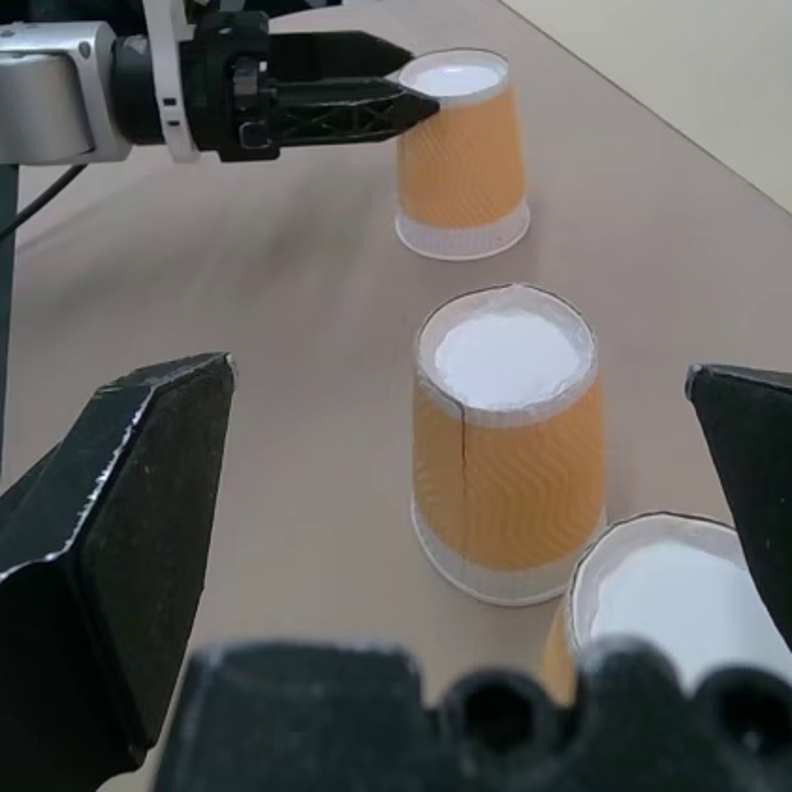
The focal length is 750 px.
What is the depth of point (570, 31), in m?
0.599
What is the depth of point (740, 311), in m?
0.342
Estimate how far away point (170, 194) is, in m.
0.455
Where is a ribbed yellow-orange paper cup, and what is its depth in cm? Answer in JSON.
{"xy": [506, 388], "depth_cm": 20.7}
